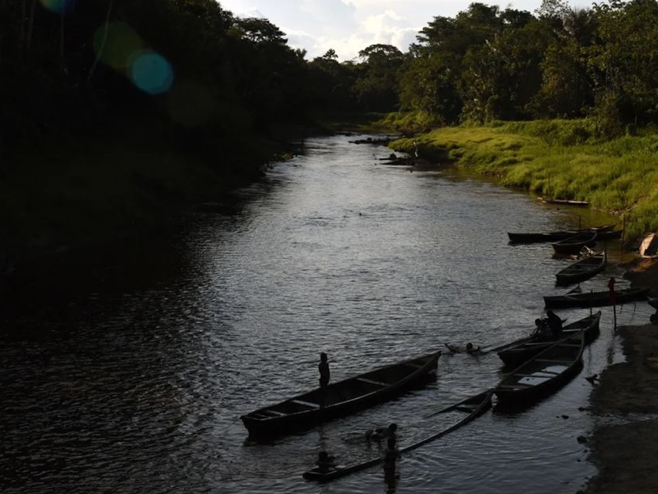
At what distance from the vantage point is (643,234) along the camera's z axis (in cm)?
4970

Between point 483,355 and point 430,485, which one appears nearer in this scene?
point 430,485

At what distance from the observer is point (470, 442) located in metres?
23.6

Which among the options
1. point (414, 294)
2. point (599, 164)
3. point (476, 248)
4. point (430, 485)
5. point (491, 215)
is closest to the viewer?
point (430, 485)

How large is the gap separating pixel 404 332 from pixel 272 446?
11.8 metres

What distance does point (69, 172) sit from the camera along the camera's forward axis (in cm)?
5814

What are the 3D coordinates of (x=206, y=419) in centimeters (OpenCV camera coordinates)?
(-390, 553, 2590)

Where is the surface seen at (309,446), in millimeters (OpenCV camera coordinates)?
(-571, 5923, 23849)

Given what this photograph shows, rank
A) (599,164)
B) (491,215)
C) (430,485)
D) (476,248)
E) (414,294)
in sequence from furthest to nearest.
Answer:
(599,164)
(491,215)
(476,248)
(414,294)
(430,485)

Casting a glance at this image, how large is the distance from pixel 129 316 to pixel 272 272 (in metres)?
10.2

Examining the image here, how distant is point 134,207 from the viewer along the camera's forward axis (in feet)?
195

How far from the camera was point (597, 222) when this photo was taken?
5895 cm

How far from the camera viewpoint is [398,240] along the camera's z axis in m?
54.5

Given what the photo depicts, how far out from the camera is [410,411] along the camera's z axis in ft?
86.8

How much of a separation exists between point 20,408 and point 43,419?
4.37ft

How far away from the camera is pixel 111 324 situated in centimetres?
3561

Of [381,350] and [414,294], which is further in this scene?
[414,294]

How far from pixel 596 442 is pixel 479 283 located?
19649 mm

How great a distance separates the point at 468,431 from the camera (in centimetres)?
2439

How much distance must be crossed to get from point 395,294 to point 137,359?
14067mm

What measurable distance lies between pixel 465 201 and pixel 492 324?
120 ft

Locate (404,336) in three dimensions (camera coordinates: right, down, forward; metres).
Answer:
(3.18, 3.78, 33.70)
